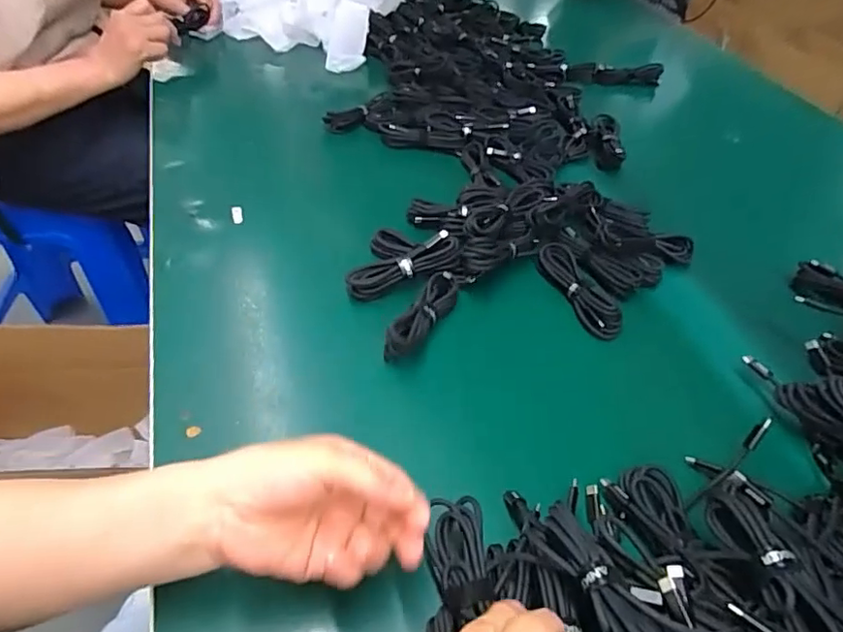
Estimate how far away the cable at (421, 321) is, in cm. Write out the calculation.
Edge pixels: (456, 277), (385, 361)
Physical span ≈ 9.7 cm
Apparent span = √((456 − 385)² + (361 − 277)²) = 110 px
Focal length ≈ 560 px
Distance = focal length × physical span / apparent span = 560 × 9.7 / 110 = 49.4 cm
